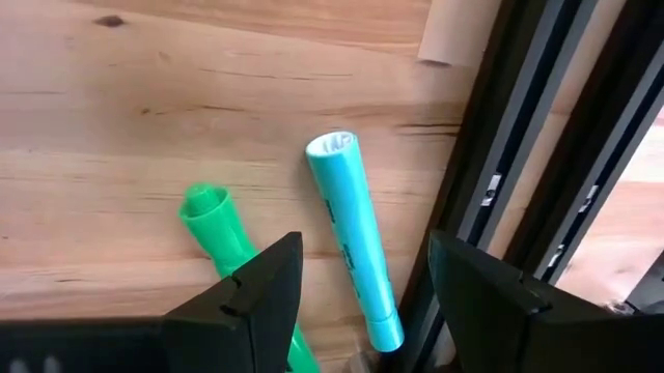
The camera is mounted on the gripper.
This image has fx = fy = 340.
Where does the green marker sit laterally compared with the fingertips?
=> Left by 5.4 centimeters.
